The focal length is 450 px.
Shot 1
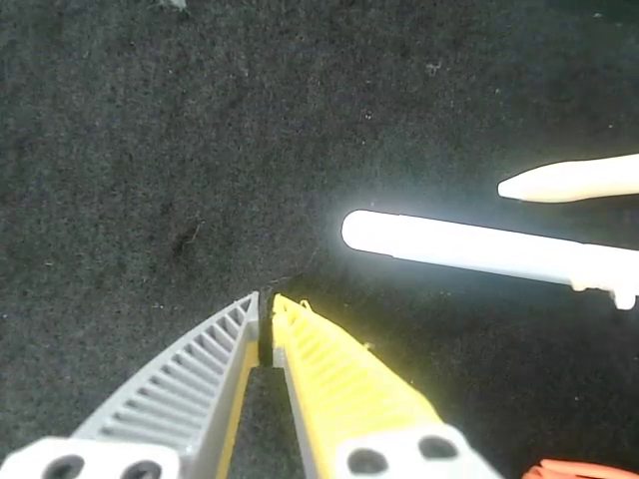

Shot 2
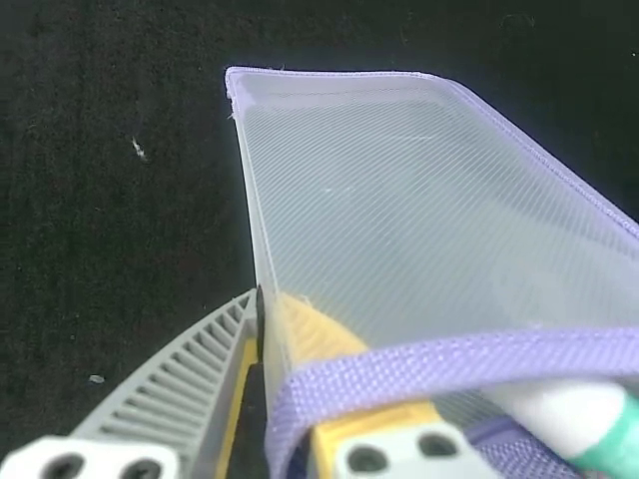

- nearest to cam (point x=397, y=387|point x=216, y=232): point x=397, y=387
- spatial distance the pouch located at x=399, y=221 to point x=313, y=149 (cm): 6.0
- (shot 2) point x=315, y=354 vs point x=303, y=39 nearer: point x=315, y=354
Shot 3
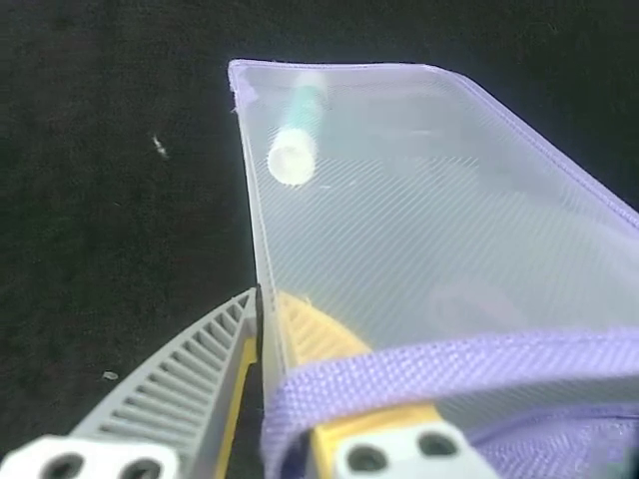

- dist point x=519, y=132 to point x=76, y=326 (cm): 26.2
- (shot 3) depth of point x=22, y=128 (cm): 24.3
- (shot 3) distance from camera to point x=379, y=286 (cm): 20.6
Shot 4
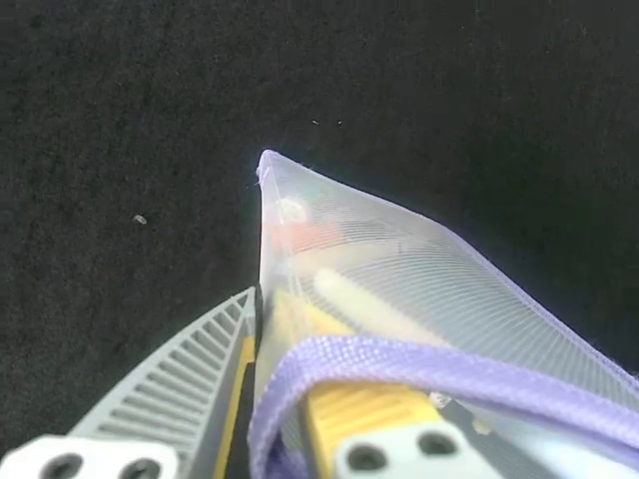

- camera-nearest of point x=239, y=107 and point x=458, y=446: point x=458, y=446
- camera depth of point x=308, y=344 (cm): 9.3
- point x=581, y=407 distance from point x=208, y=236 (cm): 22.0
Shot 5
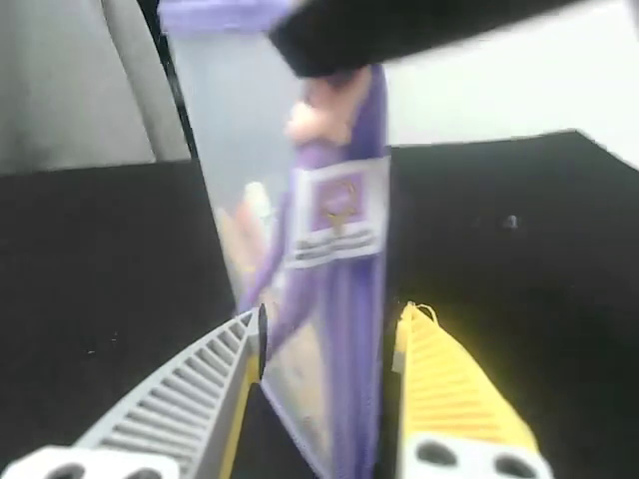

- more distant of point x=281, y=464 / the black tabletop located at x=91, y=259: black tabletop located at x=91, y=259
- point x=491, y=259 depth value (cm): 42.6
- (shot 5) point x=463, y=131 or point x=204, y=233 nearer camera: point x=204, y=233
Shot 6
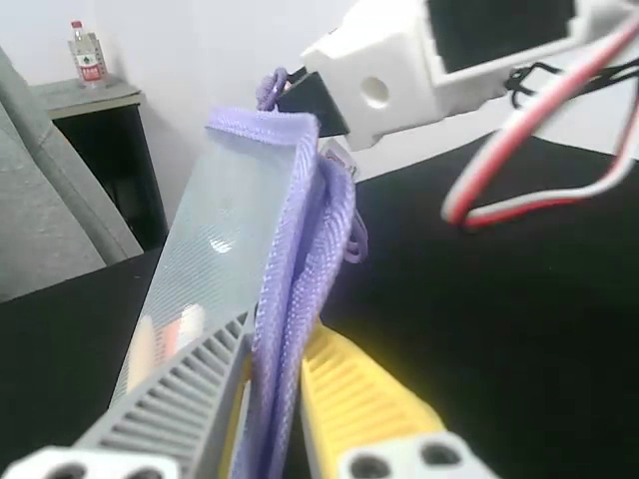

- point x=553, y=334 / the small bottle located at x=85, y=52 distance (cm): 174.2
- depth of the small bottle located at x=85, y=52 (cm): 159.3
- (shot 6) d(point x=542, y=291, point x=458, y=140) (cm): 50.8
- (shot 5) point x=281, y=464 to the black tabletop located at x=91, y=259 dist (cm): 22.5
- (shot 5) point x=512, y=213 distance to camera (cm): 49.5
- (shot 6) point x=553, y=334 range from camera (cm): 31.3
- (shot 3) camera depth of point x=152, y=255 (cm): 24.3
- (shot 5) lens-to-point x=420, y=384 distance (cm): 10.9
